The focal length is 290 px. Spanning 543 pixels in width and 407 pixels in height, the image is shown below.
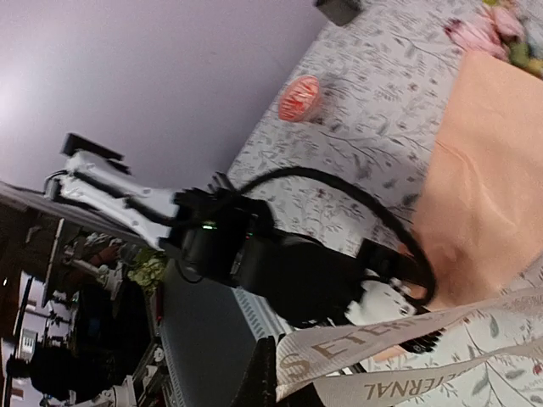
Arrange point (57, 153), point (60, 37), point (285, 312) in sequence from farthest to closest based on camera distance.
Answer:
point (57, 153) > point (60, 37) > point (285, 312)

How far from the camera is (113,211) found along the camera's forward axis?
27.4 cm

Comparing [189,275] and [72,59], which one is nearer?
[72,59]

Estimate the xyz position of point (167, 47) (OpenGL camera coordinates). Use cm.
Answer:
(-27.1, 39.7, -63.5)

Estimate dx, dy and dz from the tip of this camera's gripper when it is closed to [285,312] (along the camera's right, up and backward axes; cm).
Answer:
(0.7, -2.3, -9.4)

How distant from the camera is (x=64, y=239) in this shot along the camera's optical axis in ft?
2.74

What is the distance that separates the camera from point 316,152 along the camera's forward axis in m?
0.56

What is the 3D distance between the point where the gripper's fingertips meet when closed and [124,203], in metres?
0.24

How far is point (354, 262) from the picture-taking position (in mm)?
276

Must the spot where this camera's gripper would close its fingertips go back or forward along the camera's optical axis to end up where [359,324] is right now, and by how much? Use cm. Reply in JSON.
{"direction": "forward", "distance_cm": 16.1}

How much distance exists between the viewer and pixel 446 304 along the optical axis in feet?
0.89

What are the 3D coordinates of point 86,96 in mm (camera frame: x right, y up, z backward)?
(-480, 272, -601)

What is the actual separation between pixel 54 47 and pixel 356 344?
2.704 ft

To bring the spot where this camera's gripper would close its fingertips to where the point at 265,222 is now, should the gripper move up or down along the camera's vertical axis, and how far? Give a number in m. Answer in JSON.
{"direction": "up", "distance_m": 0.033}

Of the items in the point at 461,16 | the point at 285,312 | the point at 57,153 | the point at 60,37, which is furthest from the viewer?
the point at 57,153

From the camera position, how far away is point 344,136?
512mm

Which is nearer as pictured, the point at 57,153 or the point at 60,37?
the point at 60,37

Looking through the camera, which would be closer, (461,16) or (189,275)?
(461,16)

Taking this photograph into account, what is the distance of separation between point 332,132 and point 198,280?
499mm

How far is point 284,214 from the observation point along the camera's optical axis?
56.5 centimetres

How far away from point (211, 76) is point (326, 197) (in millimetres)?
479

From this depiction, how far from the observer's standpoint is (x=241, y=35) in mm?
696

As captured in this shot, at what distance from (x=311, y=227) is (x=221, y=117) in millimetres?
463

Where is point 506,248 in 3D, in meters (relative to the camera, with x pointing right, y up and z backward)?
(0.235, -0.046, -0.224)

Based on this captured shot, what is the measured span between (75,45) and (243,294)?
72.0cm

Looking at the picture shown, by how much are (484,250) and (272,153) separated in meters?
0.51

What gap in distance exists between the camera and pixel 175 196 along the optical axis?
10.46 inches
